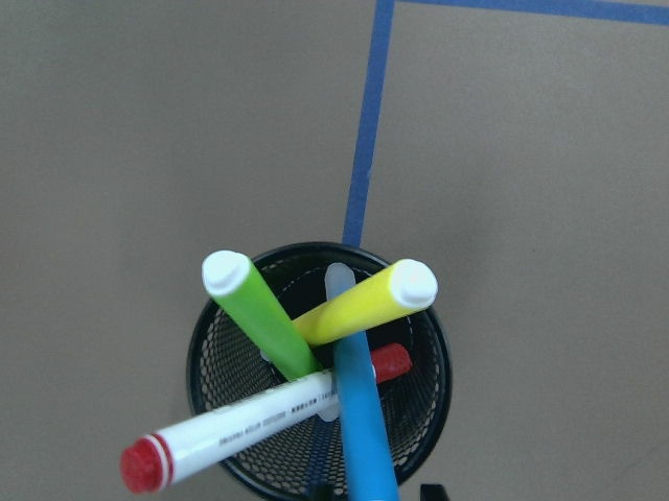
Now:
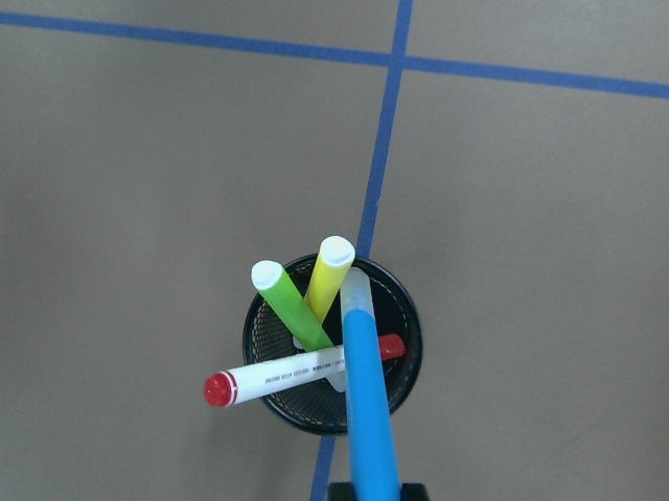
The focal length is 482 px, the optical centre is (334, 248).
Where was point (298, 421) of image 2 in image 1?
[272, 490]
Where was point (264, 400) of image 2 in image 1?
[223, 464]
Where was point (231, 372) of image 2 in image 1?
[163, 434]
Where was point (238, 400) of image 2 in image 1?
[177, 477]
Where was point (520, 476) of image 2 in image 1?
out of view
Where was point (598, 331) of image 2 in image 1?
out of view
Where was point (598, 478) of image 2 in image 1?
out of view
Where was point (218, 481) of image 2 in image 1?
out of view
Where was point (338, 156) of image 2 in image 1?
[315, 112]
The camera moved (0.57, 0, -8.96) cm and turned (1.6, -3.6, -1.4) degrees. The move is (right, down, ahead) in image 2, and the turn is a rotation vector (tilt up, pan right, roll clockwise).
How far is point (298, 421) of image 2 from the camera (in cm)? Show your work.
In image 1: (272, 490)
Lens distortion: small
Without the rotation = (272, 490) rotated by (-1.6, 3.6, 1.4) degrees = (296, 504)
Disparity in y = 504 − 421 = 83 px
Pixels from centre = 504 − 248 = 256 px
Depth = (focal length × move down − pixels from centre × move ahead) ÷ disparity = (482 × 0 − 256 × (-8.96)) ÷ 83 = (0 − (-2293.76)) ÷ 83 = 2293.76 ÷ 83 = 27.6 cm
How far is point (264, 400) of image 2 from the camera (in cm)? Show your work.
In image 1: (223, 464)
Lens distortion: small
Without the rotation = (223, 464) rotated by (-1.6, 3.6, 1.4) degrees = (248, 475)
Disparity in y = 475 − 400 = 75 px
Pixels from centre = 475 − 248 = 227 px
Depth = (focal length × move down − pixels from centre × move ahead) ÷ disparity = (482 × 0 − 227 × (-8.96)) ÷ 75 = (0 − (-2033.92)) ÷ 75 = 2033.92 ÷ 75 = 27.1 cm
